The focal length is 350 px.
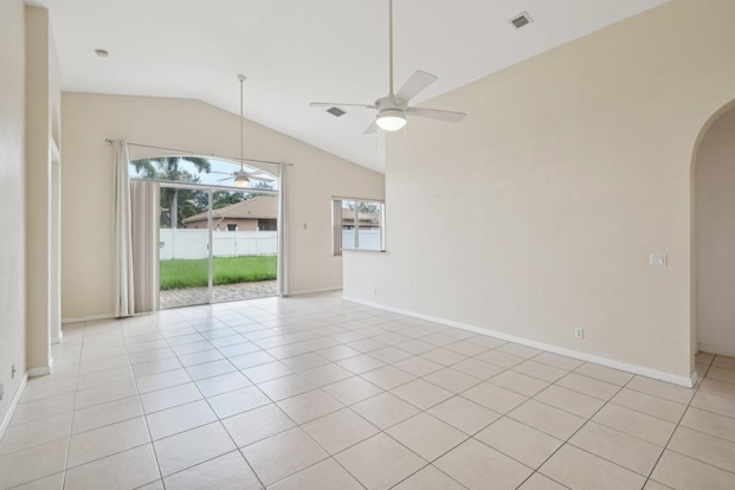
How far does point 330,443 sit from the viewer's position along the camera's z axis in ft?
7.30

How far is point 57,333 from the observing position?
4.32 m

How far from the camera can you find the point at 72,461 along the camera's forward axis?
2046mm

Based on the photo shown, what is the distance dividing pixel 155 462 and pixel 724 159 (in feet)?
18.8

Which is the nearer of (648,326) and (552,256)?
(648,326)

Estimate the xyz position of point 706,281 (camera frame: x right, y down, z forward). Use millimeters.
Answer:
(3736, 399, 3899)

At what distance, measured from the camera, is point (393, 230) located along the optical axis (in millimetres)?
5788

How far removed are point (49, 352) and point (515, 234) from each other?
16.6 ft

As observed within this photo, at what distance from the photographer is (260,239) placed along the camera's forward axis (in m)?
7.57

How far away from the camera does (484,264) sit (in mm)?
4523

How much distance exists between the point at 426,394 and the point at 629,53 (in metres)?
3.60

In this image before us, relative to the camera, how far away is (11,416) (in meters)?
2.53

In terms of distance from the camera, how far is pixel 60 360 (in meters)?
3.71

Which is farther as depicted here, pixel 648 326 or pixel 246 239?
pixel 246 239

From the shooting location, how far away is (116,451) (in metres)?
2.14

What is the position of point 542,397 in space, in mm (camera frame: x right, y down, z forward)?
(1424, 1238, 2854)

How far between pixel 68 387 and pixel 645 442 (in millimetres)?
4477

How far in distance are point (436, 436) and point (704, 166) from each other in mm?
4159

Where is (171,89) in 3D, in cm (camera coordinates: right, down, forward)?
(-320, -253, 569)

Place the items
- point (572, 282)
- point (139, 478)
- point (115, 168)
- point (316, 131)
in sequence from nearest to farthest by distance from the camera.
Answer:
point (139, 478)
point (572, 282)
point (115, 168)
point (316, 131)

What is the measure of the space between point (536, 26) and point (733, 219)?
114 inches

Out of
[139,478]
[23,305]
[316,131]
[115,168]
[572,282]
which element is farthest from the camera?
[316,131]

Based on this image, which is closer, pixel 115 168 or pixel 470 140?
pixel 470 140
